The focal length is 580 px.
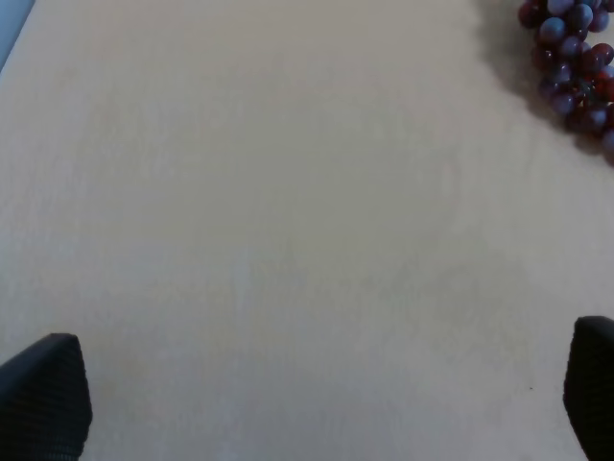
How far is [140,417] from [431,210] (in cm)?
23.4

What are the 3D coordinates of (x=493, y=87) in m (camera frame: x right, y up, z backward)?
(0.148, 0.116, -0.476)

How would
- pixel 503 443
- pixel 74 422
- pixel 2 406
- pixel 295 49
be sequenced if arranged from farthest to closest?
pixel 295 49, pixel 503 443, pixel 74 422, pixel 2 406

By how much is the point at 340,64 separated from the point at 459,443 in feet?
0.983

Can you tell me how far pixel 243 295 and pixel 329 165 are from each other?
119 mm

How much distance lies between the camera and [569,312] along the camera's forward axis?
1.262 feet

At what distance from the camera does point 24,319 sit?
36.3cm

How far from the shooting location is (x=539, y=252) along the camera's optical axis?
40.5 cm

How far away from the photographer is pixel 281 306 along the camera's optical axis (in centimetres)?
37.6

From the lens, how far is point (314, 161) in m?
0.432

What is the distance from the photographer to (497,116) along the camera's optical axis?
0.461 metres

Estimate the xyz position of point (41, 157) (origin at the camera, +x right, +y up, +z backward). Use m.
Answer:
(-0.191, 0.053, -0.420)

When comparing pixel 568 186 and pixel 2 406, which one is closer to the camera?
pixel 2 406

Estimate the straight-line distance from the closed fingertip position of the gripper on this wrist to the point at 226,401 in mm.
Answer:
243

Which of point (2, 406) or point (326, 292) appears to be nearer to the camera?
point (2, 406)

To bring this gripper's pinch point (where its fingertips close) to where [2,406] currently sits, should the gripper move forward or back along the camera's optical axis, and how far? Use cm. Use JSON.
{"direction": "back", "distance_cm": 2.9}

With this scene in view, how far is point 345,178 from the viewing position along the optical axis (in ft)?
1.399

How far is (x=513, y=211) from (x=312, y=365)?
0.602ft

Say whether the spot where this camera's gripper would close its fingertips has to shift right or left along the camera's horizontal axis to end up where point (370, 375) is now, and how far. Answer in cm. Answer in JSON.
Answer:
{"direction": "right", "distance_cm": 3.4}

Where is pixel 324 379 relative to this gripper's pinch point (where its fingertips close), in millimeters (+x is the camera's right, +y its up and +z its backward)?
(5, -62, -235)

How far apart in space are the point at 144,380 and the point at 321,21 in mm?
327

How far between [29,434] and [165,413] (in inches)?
10.07

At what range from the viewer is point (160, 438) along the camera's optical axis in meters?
0.334

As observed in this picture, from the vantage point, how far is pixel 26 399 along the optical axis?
98 mm

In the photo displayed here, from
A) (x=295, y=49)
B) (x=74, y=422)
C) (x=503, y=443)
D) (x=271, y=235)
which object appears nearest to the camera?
(x=74, y=422)

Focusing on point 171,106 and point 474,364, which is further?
point 171,106

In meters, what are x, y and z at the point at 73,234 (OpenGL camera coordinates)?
(-0.158, -0.002, -0.393)
